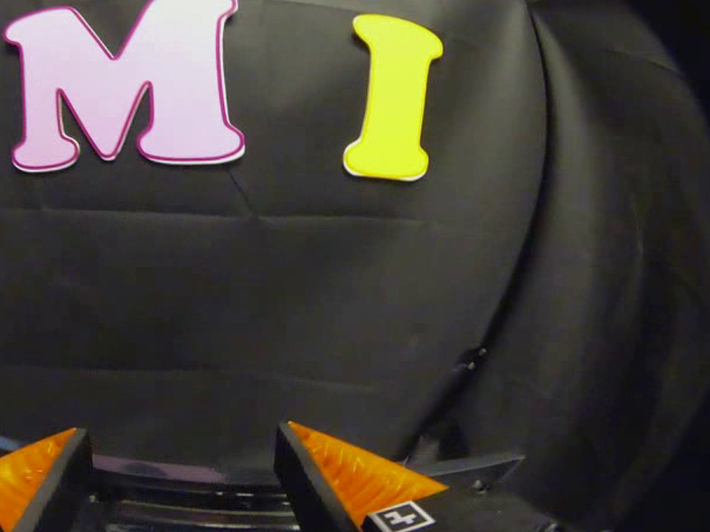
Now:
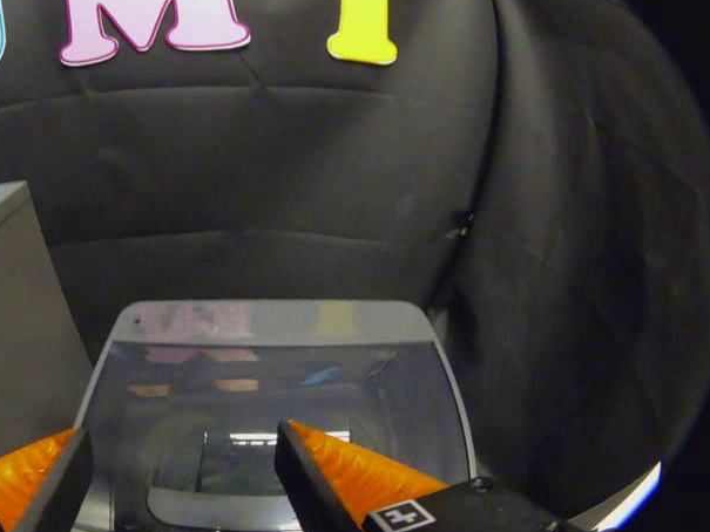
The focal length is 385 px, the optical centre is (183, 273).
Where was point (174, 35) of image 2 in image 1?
[147, 141]
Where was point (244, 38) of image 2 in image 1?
[236, 149]
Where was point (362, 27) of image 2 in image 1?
[390, 129]
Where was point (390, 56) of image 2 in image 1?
[419, 170]
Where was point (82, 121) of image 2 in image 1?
[37, 240]
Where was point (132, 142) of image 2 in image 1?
[93, 271]
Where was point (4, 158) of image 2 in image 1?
out of view
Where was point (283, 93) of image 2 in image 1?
[281, 221]
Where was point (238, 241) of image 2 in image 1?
[213, 385]
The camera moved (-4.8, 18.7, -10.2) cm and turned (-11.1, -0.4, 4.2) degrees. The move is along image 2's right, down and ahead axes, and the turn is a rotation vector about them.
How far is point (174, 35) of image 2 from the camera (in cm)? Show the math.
Match in image 1: (147, 141)
Lens distortion: too large to triangulate
Estimated depth: about 57.8 cm
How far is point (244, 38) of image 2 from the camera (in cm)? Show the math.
Match in image 1: (236, 149)
Lens distortion: too large to triangulate
Estimated depth: about 57.6 cm
